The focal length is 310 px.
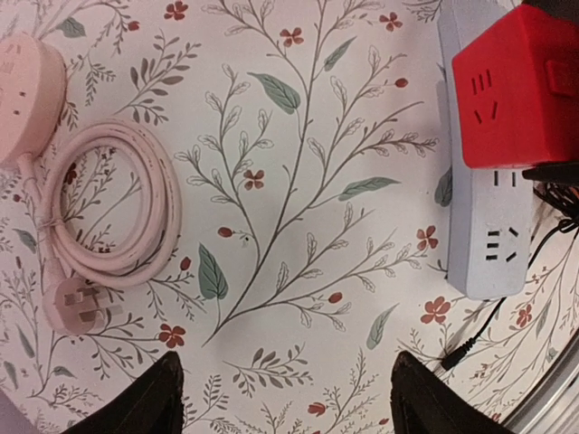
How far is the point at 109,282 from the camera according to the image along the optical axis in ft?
0.534

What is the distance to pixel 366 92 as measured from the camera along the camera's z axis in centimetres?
16.0

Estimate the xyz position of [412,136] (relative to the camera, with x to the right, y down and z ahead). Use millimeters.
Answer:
(71, -43, 161)

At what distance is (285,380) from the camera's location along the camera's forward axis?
172mm

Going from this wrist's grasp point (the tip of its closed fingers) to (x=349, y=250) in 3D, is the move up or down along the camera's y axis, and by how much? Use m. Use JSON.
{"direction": "up", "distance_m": 0.032}

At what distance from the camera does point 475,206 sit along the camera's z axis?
135 millimetres

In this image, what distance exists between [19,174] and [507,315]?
1.204 ft

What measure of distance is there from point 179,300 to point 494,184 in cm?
18.7

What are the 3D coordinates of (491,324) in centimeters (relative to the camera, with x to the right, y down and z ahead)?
(13.6, 7.4, 16.5)

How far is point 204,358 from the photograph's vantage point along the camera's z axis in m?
0.173

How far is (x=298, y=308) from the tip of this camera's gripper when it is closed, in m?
0.077

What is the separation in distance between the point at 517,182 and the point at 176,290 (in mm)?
202

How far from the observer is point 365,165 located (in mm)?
163

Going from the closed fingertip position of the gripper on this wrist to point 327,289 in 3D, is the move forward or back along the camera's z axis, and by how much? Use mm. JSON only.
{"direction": "forward", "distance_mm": 75}

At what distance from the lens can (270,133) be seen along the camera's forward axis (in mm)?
164

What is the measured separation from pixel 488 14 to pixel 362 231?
15.2 centimetres

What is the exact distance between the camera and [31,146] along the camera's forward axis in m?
0.155

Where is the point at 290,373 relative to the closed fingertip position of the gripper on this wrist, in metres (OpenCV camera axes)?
(0.002, 0.046, 0.079)

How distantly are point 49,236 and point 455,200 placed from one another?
244mm

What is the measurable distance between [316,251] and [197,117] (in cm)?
10.0

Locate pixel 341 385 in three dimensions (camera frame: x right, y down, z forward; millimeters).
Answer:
(34, 109, 171)

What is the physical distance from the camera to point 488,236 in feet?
0.444
